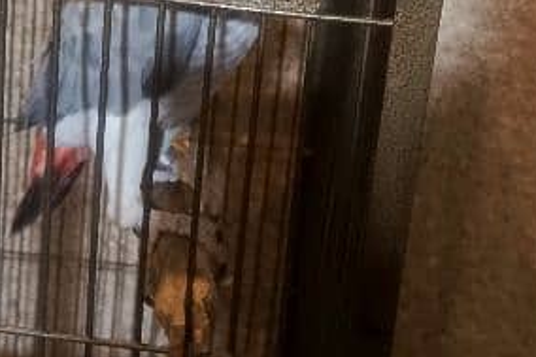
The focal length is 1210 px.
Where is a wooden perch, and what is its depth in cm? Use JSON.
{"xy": [176, 267], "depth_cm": 71.3}
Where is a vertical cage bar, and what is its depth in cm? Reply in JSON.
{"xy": [199, 204], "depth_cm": 59.9}
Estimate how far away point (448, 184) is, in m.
0.954
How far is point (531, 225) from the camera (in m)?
0.955
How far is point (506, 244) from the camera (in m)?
0.962
